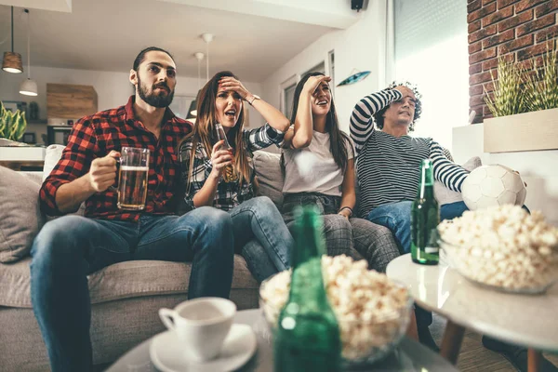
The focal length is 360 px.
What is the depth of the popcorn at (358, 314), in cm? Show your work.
Edges: (260, 307), (412, 307)
Physical span ≈ 20.9 cm
Span in the image = 412 − 260 = 152 px
Depth = focal length × physical span / span in the image = 360 × 20.9 / 152 = 49.5 cm
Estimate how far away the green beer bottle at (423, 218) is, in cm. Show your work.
Edges: (425, 159), (425, 264)
Physical span ≈ 25.9 cm
Span in the image = 264 − 159 = 105 px
Depth = focal length × physical span / span in the image = 360 × 25.9 / 105 = 88.8 cm
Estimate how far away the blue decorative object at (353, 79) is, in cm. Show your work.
Edges: (336, 86), (370, 71)
Physical span ≈ 42.6 cm
Span in the image = √((370 − 336)² + (86 − 71)²) = 37 px
Depth = focal length × physical span / span in the image = 360 × 42.6 / 37 = 414.5 cm
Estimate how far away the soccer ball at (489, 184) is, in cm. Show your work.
Edges: (461, 188), (526, 188)
Physical span ≈ 27.2 cm
Span in the image = 526 − 461 = 65 px
Depth = focal length × physical span / span in the image = 360 × 27.2 / 65 = 150.6 cm
